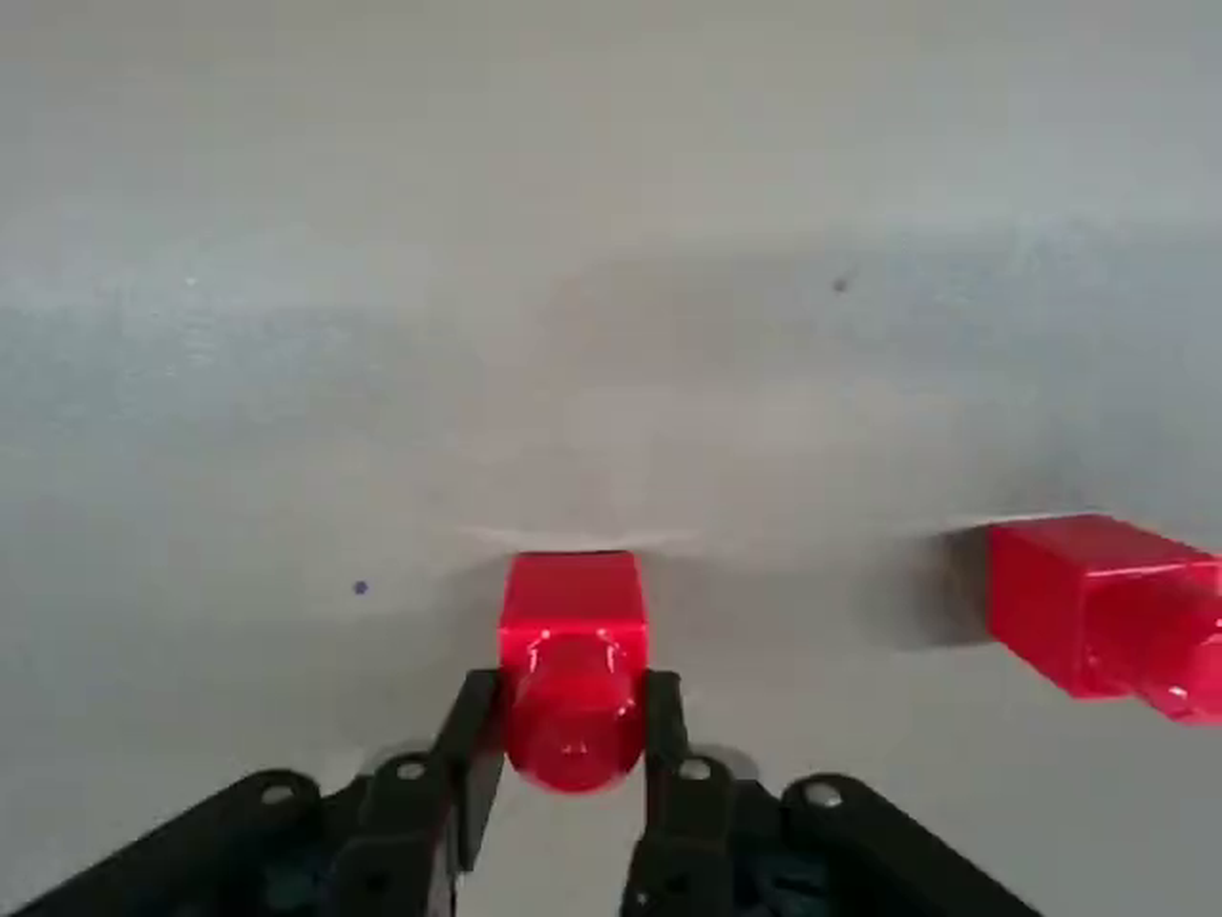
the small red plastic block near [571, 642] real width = 2.8 centimeters
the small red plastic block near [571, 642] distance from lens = 14.6 centimeters
